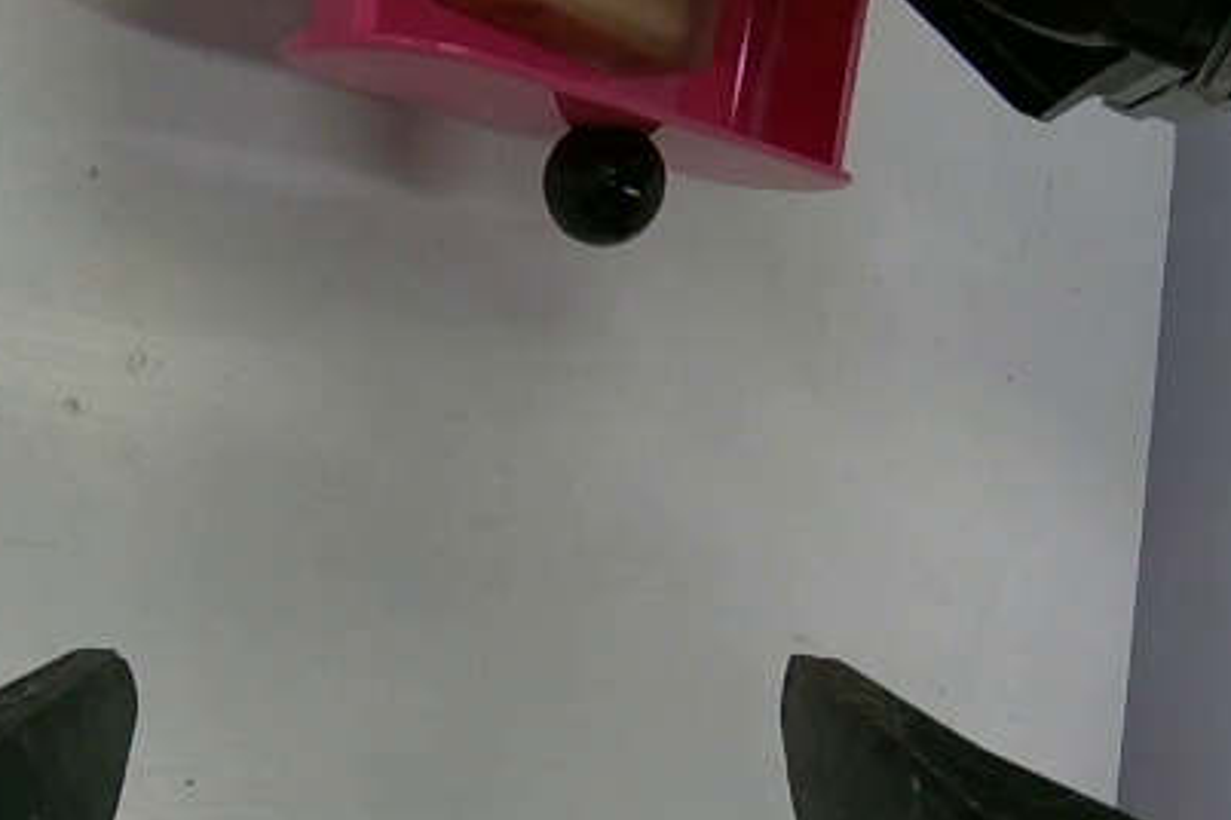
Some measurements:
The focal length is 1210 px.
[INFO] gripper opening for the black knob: 3 centimetres
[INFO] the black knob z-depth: 29 centimetres
